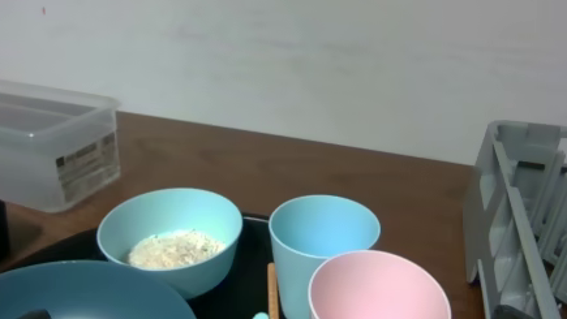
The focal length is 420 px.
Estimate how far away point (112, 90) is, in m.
0.747
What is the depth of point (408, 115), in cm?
57.9
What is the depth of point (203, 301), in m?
0.339
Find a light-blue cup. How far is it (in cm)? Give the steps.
Location: (322, 225)
Endpoints: (279, 287), (346, 199)
Size in the image = sqrt((346 - 279)**2 + (287 - 199)**2) = 111 px
Physical size ~ 8.2 cm
Depth = focal length * physical size / size in the image = 420 * 8.2 / 111 = 31.0 cm
